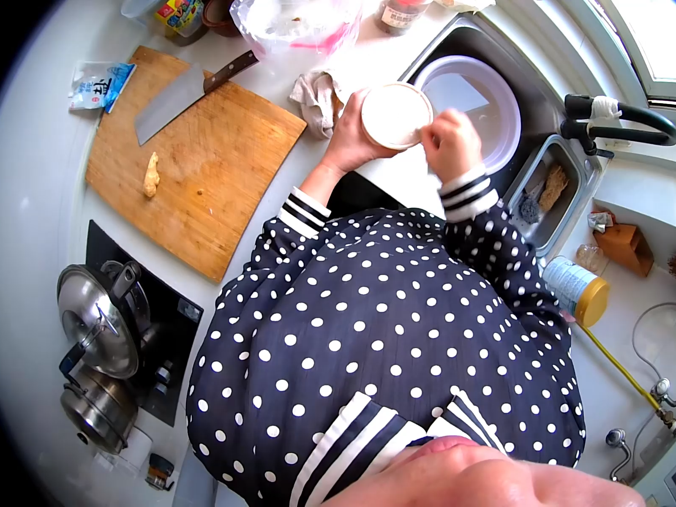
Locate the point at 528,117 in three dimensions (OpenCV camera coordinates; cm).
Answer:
(54.1, -40.9, 52.6)

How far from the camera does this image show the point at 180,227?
44.5 centimetres

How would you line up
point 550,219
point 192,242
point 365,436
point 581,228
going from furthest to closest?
point 550,219 → point 581,228 → point 192,242 → point 365,436

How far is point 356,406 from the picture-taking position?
0.464ft

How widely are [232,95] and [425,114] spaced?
1.084ft

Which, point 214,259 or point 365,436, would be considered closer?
point 365,436

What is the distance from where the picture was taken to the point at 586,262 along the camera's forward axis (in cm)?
48.0

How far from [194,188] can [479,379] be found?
0.510 m

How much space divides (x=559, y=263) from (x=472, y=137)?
53.3 centimetres

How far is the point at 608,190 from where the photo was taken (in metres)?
0.425

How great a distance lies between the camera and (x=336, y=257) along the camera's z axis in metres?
0.265

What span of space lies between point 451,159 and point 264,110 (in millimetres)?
317

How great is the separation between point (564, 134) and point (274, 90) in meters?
0.729

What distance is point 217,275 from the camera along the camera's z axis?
0.487m

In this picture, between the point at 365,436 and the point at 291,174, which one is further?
the point at 291,174

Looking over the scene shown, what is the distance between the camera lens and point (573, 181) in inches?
20.51

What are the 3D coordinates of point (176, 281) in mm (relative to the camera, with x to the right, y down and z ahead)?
(-393, 64, 535)

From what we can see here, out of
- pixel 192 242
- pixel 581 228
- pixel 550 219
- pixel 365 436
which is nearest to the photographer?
pixel 365 436

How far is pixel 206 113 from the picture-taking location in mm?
379

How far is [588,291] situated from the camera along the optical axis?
14.84 inches

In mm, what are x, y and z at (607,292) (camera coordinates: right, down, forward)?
(674, 97, 378)

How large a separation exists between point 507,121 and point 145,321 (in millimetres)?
1125
